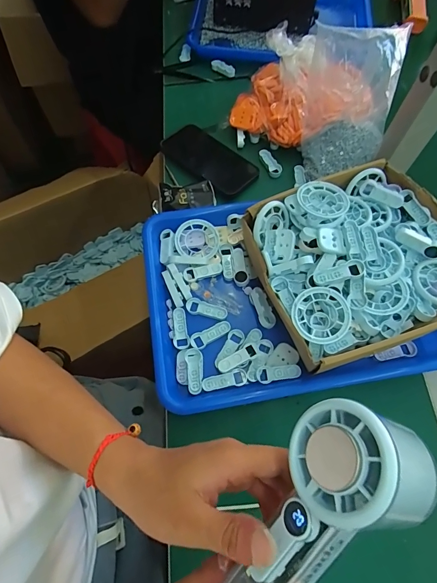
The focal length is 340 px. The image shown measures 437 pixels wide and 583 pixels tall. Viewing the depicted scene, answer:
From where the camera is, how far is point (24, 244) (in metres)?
0.77

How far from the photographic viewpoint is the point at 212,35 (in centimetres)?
62.1

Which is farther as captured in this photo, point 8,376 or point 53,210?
point 53,210

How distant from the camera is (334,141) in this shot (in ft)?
1.59

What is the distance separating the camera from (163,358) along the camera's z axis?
0.38 meters

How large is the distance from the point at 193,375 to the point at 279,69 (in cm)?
46.8

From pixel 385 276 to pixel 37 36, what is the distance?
1191mm

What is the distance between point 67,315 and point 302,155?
48.4cm

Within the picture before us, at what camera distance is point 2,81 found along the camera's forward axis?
3.538 ft

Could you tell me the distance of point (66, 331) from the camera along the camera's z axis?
588 millimetres

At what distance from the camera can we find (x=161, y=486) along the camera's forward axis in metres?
0.21

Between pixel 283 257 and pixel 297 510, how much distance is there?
0.25 metres

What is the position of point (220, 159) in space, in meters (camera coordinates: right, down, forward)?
(0.003, -0.216, 0.550)

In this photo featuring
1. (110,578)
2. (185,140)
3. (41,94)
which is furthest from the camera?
(41,94)

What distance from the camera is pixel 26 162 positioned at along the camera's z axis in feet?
4.41

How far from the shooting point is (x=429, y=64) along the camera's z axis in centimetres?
35.2

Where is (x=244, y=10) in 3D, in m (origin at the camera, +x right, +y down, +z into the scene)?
(0.046, -0.494, 0.592)

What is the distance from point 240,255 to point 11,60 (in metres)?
1.12

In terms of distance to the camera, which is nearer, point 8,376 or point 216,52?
point 8,376

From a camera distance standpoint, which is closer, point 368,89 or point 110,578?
point 110,578

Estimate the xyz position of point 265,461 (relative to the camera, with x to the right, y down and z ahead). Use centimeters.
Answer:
(3.0, 10.6, 21.1)

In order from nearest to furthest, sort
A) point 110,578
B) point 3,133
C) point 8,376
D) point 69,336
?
1. point 8,376
2. point 110,578
3. point 69,336
4. point 3,133

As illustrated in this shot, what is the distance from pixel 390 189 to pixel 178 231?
258 millimetres
